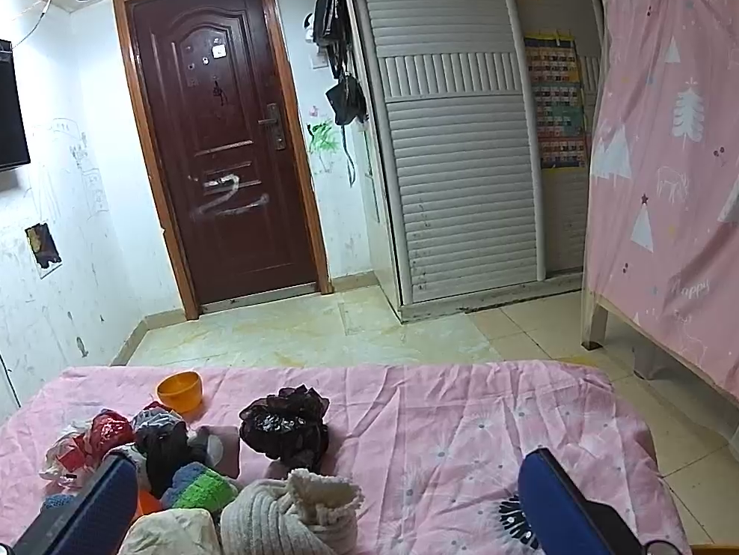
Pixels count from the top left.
(1) Would tapping the orange bowl near <178, 392> from the right move it closer to the middle of the image?
Solution: no
(2) Which vertical edge of the picture, right or left, is furthest from the orange bowl near <178, 392>?
Solution: right
